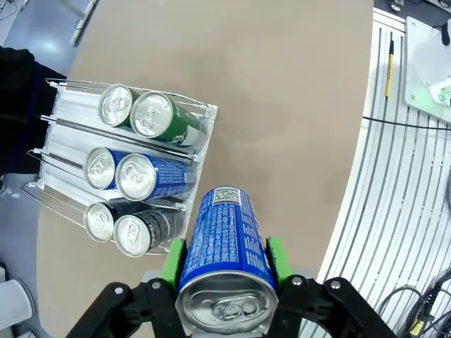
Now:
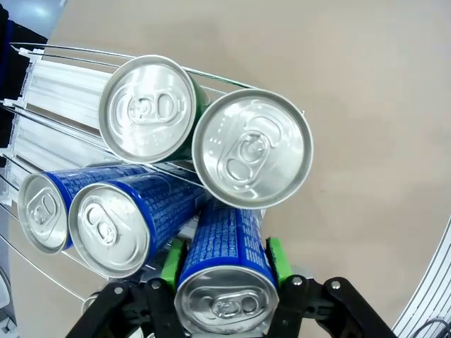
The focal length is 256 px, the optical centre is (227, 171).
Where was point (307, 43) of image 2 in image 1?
[222, 64]
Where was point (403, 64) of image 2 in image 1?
[294, 63]
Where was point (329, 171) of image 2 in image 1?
[240, 141]
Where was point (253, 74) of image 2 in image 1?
[190, 89]
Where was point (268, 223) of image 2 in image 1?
[204, 178]
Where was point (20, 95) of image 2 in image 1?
[52, 113]
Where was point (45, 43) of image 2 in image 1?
[67, 79]
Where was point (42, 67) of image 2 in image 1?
[67, 94]
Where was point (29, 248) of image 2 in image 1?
[55, 218]
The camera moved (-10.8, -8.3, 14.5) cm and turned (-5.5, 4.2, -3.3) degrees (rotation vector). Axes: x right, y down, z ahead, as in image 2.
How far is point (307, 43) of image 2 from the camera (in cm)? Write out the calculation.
Same point in image 1: (222, 64)
Lens distortion: too large to triangulate
Depth by eye ≈ 23.5 cm
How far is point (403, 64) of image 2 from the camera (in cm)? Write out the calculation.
Same point in image 1: (294, 63)
Lens distortion: too large to triangulate
Depth by eye ≈ 22.2 cm
